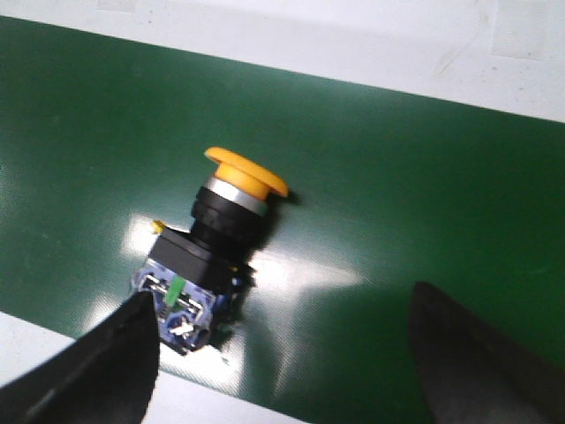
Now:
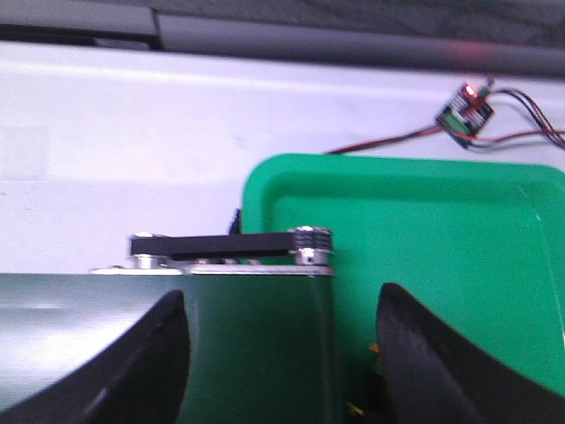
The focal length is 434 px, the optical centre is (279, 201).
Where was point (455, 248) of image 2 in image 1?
out of view
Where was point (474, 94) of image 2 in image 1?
out of view
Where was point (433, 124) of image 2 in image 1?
out of view
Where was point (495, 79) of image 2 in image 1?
out of view
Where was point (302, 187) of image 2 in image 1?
out of view
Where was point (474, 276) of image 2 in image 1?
out of view
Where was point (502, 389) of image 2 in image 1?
on the gripper
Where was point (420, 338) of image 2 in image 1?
on the gripper
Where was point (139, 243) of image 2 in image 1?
out of view
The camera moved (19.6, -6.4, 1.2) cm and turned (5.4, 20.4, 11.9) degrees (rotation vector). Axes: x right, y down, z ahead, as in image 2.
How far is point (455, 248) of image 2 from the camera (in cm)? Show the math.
In image 1: out of view, so can't triangulate
Depth by eye ≈ 33.1 cm
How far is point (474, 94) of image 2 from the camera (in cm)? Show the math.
In image 1: out of view, so can't triangulate
Depth by eye ≈ 36.8 cm
